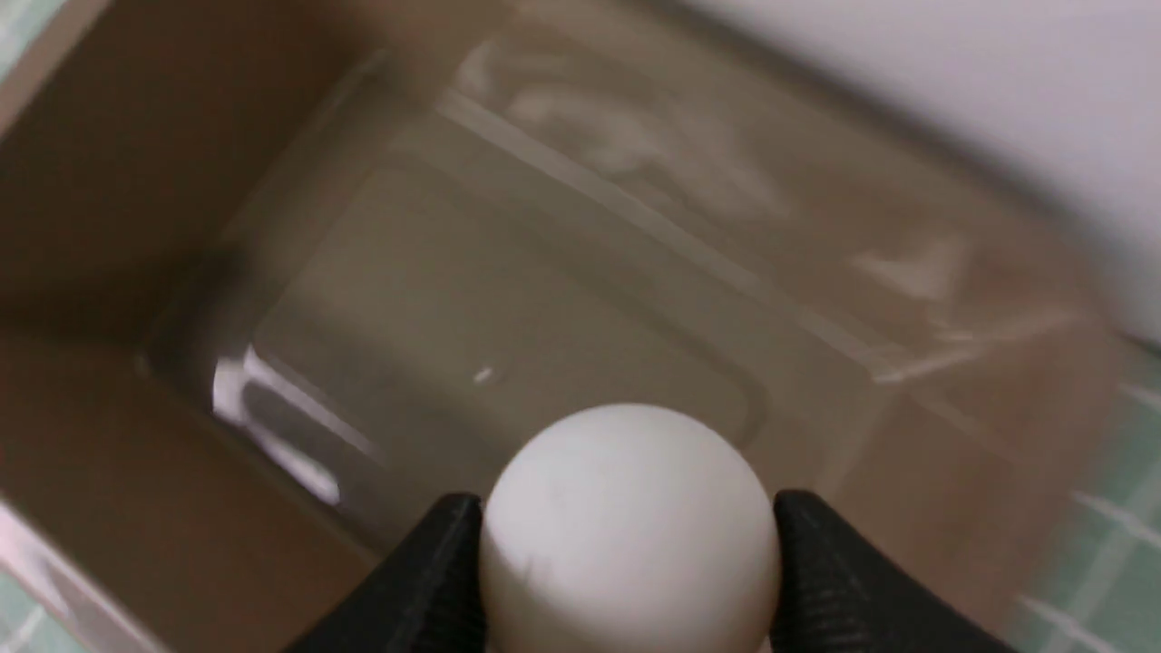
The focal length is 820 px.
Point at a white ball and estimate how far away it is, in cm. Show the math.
Pixel: (630, 542)
Edges: (483, 528), (775, 528)
Size in the image = 775 - 483 = 292 px
Real size: about 3.7 cm
Distance from the camera = focal length * real size / size in the image = 820 * 3.7 / 292 = 10.4 cm
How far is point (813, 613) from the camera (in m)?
0.097
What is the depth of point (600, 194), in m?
0.301
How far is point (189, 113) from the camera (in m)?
0.283
